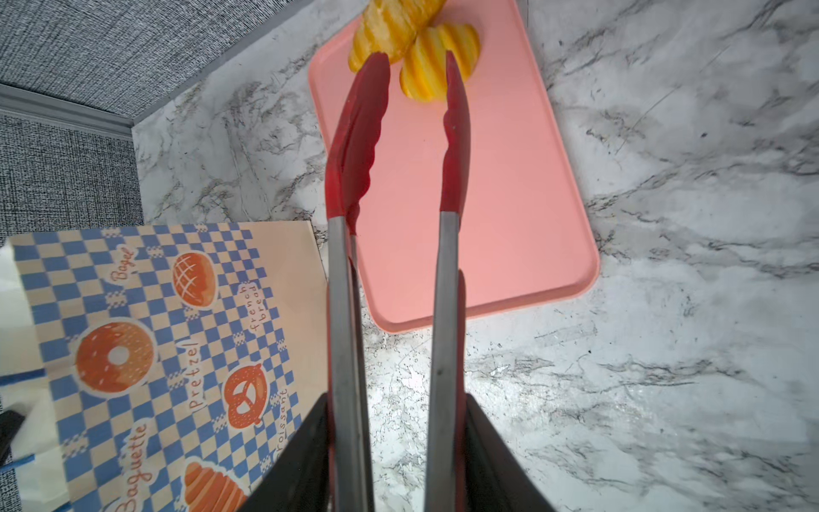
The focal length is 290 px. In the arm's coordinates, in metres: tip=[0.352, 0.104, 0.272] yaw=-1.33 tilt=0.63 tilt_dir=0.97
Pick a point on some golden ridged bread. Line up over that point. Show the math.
Golden ridged bread: at (393, 20)
Going straight down, the gripper lands at: (394, 410)
Error right in the image ≈ -0.097 m
Error up in the image ≈ 0.279 m
Image right, in the arm's axes = (cos(yaw), sin(yaw)) = (cos(-1.33), sin(-1.33)) = (0.238, -0.971)
Image up, in the arm's axes = (-sin(yaw), cos(yaw)) = (0.971, 0.238)
Move = error right · image right + error up · image up = -0.097 · (0.238, -0.971) + 0.279 · (0.971, 0.238) = (0.248, 0.161) m
Goal = tip + move = (0.352, 0.104) + (0.248, 0.161) = (0.600, 0.265) m
Length of the move = √(0.248² + 0.161²) = 0.296 m
Lined up before moving (within 0.02 m)? 0.296 ≥ 0.02, so no
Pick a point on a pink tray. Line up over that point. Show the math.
Pink tray: at (530, 260)
Going straight down, the gripper lands at: (394, 410)
Error right in the image ≈ 0.038 m
Error up in the image ≈ 0.033 m
Image right, in the arm's axes = (cos(yaw), sin(yaw)) = (cos(-1.33), sin(-1.33)) = (0.238, -0.971)
Image up, in the arm's axes = (-sin(yaw), cos(yaw)) = (0.971, 0.238)
Move = error right · image right + error up · image up = 0.038 · (0.238, -0.971) + 0.033 · (0.971, 0.238) = (0.041, -0.029) m
Goal = tip + move = (0.352, 0.104) + (0.041, -0.029) = (0.393, 0.075) m
Length of the move = √(0.041² + (-0.029)²) = 0.050 m
Lined up before moving (within 0.02 m)? 0.050 ≥ 0.02, so no
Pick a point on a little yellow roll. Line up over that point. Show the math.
Little yellow roll: at (425, 59)
Going straight down, the gripper lands at: (394, 410)
Error right in the image ≈ -0.059 m (as if seen from straight overhead; perspective puts the point's pixel right of the landing spot)
Error up in the image ≈ 0.228 m
Image right, in the arm's axes = (cos(yaw), sin(yaw)) = (cos(-1.33), sin(-1.33)) = (0.238, -0.971)
Image up, in the arm's axes = (-sin(yaw), cos(yaw)) = (0.971, 0.238)
Move = error right · image right + error up · image up = -0.059 · (0.238, -0.971) + 0.228 · (0.971, 0.238) = (0.207, 0.112) m
Goal = tip + move = (0.352, 0.104) + (0.207, 0.112) = (0.559, 0.216) m
Length of the move = √(0.207² + 0.112²) = 0.235 m
Lined up before moving (within 0.02 m)? 0.235 ≥ 0.02, so no
